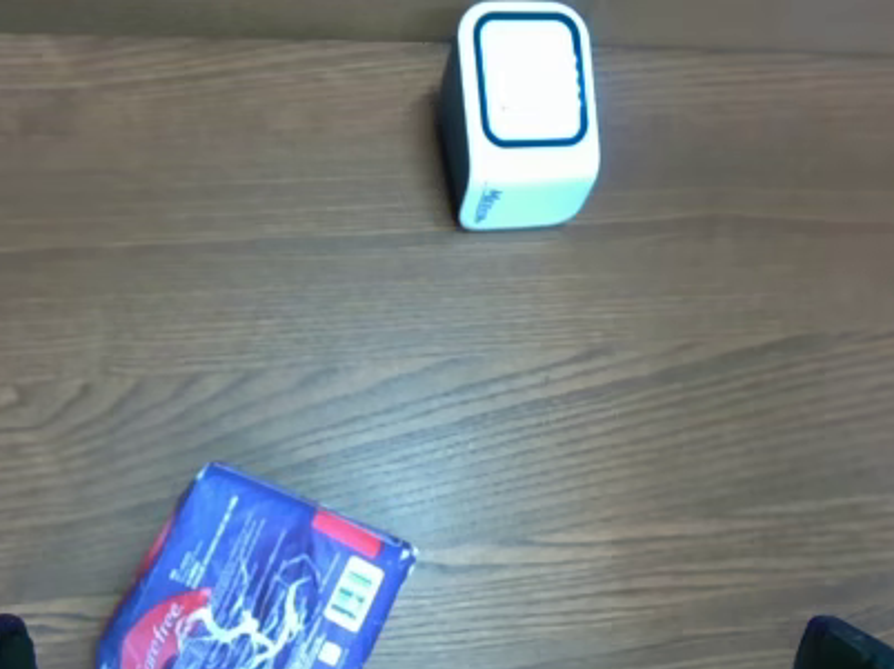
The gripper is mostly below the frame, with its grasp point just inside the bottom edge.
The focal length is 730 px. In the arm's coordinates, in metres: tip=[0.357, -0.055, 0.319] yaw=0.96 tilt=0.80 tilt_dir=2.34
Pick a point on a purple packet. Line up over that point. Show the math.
Purple packet: pixel (252, 612)
Going straight down, the gripper lands at: (291, 649)
Offset right in the image ≈ -0.020 m
Offset up in the image ≈ 0.016 m
Image right, in the arm's axes = (cos(yaw), sin(yaw)) = (cos(0.96), sin(0.96)) = (0.574, 0.819)
Image up, in the arm's axes = (-sin(yaw), cos(yaw)) = (-0.819, 0.574)
Move = offset right × image right + offset up × image up = -0.020 × (0.574, 0.819) + 0.016 × (-0.819, 0.574) = (-0.025, -0.007) m
New position = tip + move = (0.357, -0.055) + (-0.025, -0.007) = (0.332, -0.062) m
Distance to move = √((-0.025)² + (-0.007)²) = 0.026 m
Lined up before moving (within 0.02 m)? 0.026 ≥ 0.02, so no
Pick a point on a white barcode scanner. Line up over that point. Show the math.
White barcode scanner: pixel (519, 87)
Going straight down, the gripper lands at: (291, 649)
Offset right in the image ≈ 0.120 m
Offset up in the image ≈ 0.332 m
Image right, in the arm's axes = (cos(yaw), sin(yaw)) = (cos(0.96), sin(0.96)) = (0.574, 0.819)
Image up, in the arm's axes = (-sin(yaw), cos(yaw)) = (-0.819, 0.574)
Move = offset right × image right + offset up × image up = 0.120 × (0.574, 0.819) + 0.332 × (-0.819, 0.574) = (-0.203, 0.289) m
New position = tip + move = (0.357, -0.055) + (-0.203, 0.289) = (0.154, 0.234) m
Distance to move = √((-0.203)² + 0.289²) = 0.353 m
Lined up before moving (within 0.02 m)? 0.353 ≥ 0.02, so no
